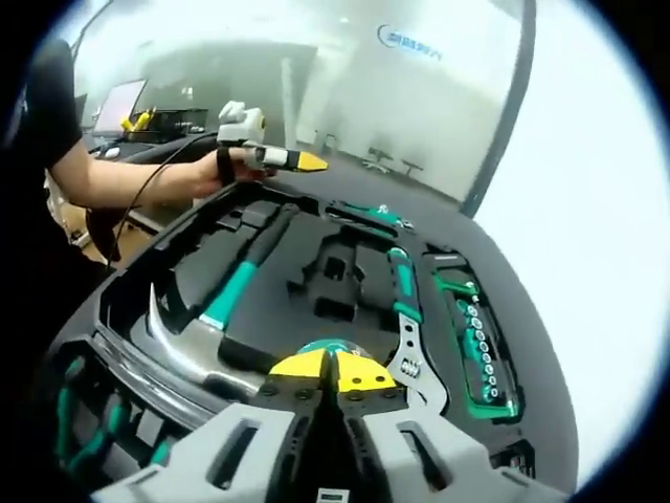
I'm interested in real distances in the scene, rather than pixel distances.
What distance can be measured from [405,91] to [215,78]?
0.78 meters

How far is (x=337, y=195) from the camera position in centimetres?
42.4

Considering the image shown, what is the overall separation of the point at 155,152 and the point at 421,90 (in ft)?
2.84

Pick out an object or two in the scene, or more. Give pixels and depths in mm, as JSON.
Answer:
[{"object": "wrench", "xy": [406, 335], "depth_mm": 159}, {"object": "open black toolbox", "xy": [157, 252], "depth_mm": 146}, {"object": "hammer", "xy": [204, 314], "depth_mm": 126}]

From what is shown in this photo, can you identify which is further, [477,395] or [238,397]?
[477,395]

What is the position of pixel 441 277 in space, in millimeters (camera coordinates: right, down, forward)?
(133, 32, 248)

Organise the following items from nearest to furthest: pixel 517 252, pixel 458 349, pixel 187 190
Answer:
pixel 458 349 < pixel 187 190 < pixel 517 252

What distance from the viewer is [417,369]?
0.439 ft

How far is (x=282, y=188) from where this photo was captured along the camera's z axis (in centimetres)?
31.2

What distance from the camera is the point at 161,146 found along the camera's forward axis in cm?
45.6

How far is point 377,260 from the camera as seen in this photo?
22.9 cm

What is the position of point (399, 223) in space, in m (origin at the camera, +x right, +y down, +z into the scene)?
(0.113, -0.047, 0.363)

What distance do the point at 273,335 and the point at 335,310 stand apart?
64 millimetres

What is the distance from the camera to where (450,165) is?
0.71 metres

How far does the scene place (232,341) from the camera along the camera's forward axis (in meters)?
0.12

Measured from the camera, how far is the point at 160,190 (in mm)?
299

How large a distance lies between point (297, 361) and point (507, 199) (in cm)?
77.5

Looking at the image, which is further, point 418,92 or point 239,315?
point 418,92
